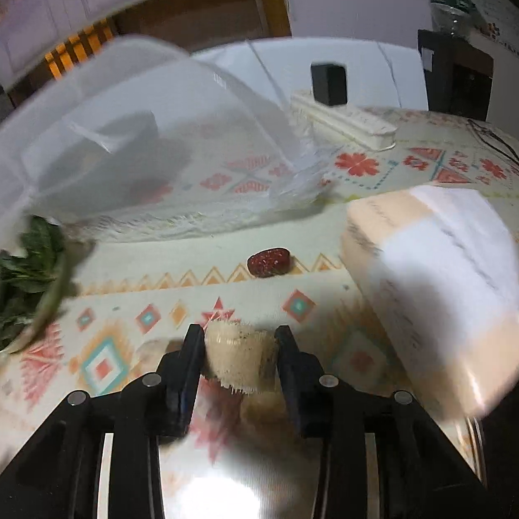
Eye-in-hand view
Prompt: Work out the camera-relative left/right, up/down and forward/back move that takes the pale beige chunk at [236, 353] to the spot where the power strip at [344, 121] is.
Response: Right: 144 millimeters, up: 229 millimeters, forward: 178 millimeters

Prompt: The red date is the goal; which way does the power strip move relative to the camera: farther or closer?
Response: Closer

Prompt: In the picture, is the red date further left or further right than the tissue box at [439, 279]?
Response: Left

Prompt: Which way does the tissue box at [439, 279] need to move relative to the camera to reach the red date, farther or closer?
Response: Farther

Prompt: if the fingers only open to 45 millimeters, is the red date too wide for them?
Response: No

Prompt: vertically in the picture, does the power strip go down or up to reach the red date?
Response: Down

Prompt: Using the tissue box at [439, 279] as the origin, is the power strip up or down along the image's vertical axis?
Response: Up

